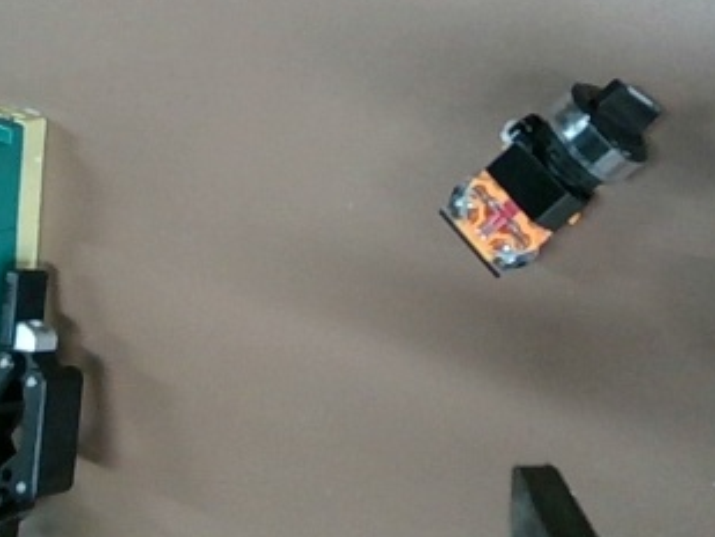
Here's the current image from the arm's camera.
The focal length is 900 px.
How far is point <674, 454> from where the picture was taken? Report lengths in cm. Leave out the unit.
34.5
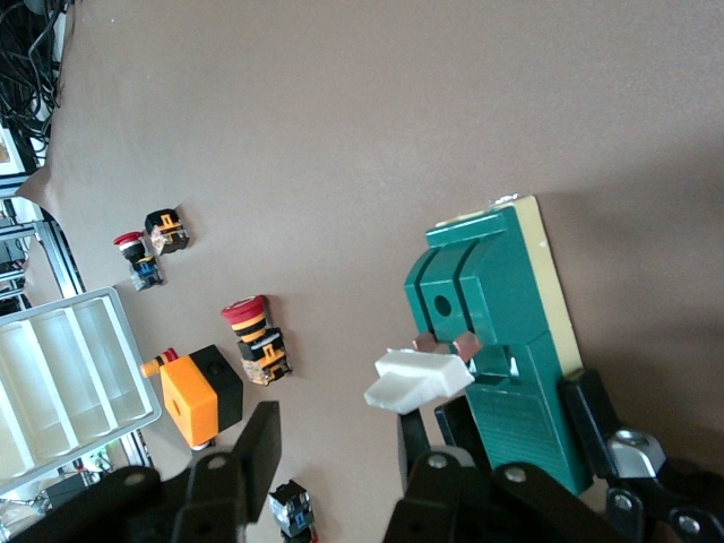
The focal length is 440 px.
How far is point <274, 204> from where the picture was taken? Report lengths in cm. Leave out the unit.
33.3
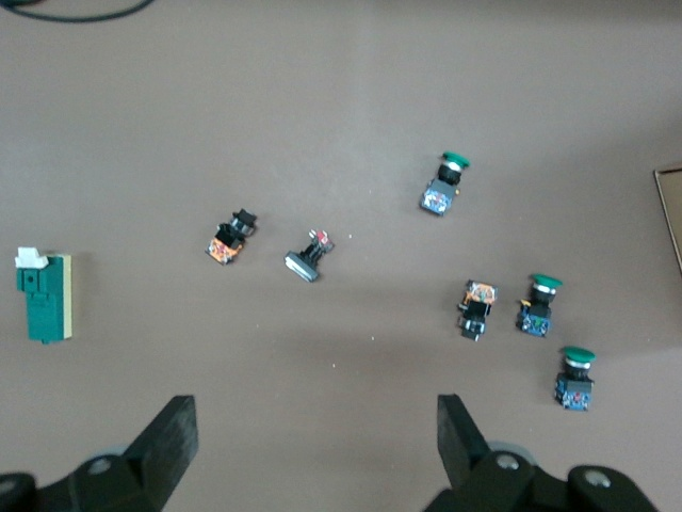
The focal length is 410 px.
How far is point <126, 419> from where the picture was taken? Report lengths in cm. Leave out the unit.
60.6
